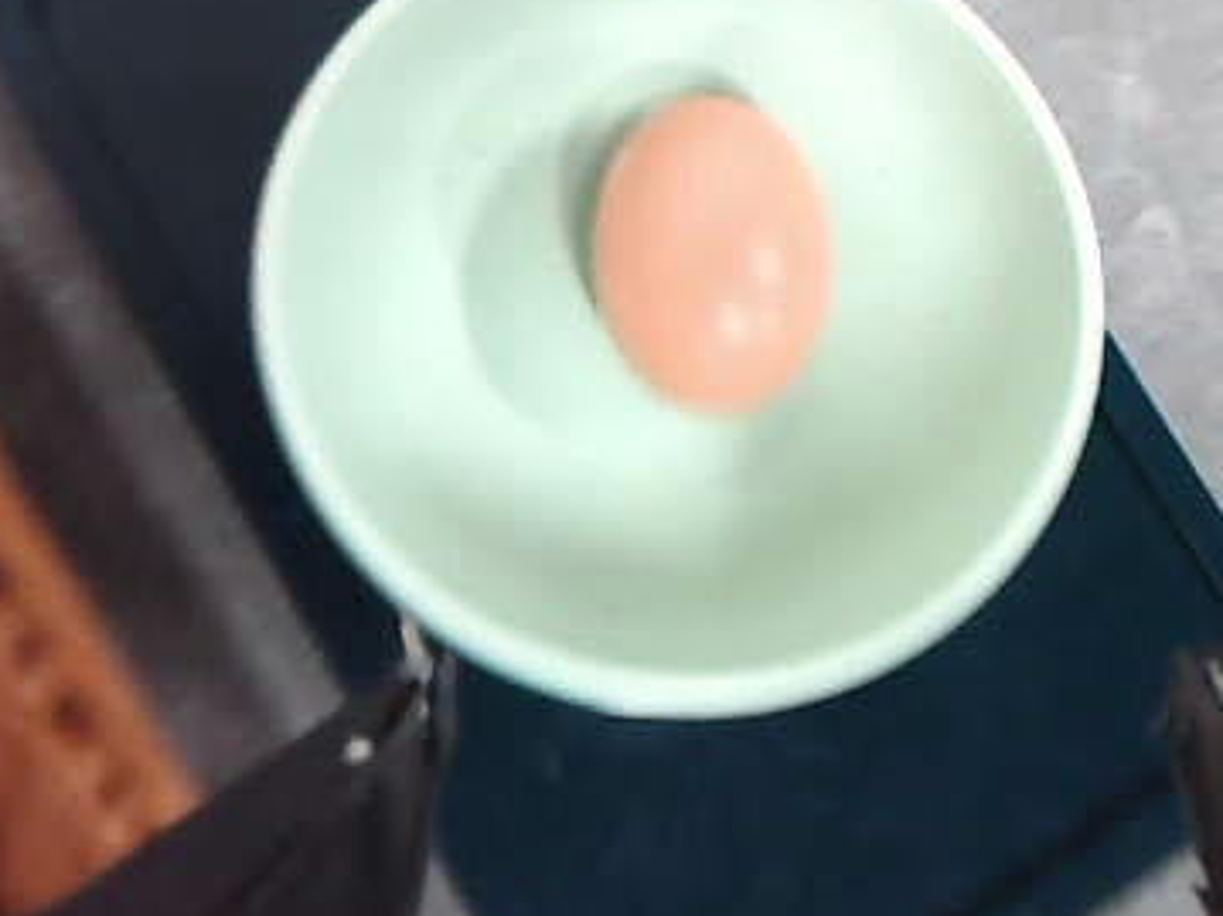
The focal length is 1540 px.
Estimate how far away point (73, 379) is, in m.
0.286
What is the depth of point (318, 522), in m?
0.286
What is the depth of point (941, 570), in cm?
25.7
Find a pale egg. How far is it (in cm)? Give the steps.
Position in the image: (706, 236)
Opposite edges: (710, 97), (710, 410)
Span in pixels = 410 - 97 = 313 px
Physical span ≈ 6.0 cm
Depth = focal length × physical span / span in pixels = 1540 × 6.0 / 313 = 29.5 cm
